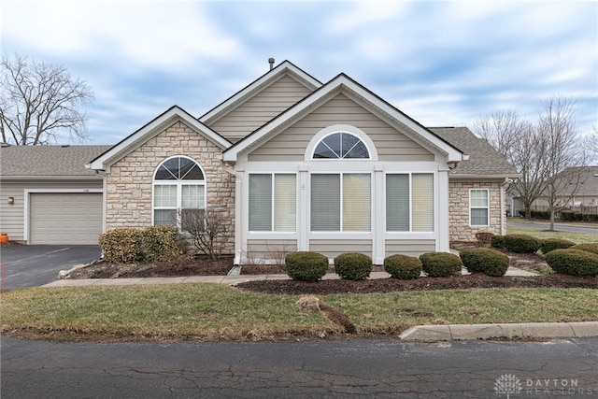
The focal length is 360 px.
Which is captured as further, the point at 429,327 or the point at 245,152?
the point at 245,152

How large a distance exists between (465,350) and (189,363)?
3.51 m

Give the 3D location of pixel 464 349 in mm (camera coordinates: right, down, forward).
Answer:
(2199, 1982, 4801)

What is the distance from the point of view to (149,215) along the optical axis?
11.9m

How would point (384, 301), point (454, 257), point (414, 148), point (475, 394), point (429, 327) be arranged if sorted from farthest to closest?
point (414, 148), point (454, 257), point (384, 301), point (429, 327), point (475, 394)

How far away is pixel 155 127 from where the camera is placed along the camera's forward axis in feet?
38.4

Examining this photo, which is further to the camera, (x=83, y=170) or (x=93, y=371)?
(x=83, y=170)

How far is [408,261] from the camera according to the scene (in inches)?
315

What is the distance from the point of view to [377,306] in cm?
629

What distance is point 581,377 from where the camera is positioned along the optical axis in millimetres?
3986

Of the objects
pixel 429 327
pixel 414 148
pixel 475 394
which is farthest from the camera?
pixel 414 148

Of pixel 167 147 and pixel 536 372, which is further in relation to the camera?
pixel 167 147

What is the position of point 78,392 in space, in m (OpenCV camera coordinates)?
(-2.22, 1.95, 3.66)

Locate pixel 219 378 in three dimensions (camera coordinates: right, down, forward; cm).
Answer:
(-87, 196, 395)

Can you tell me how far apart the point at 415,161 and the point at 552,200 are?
21.0 meters

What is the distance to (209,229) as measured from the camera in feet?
36.3

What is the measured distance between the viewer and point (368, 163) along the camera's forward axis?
10.2 m

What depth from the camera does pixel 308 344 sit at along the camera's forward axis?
4953mm

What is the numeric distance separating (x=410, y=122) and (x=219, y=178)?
6261 mm

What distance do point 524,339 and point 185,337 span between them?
482 centimetres

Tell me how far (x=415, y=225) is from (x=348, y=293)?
3899 mm

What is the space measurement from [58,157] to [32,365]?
17260 mm

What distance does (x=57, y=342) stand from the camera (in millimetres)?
5098
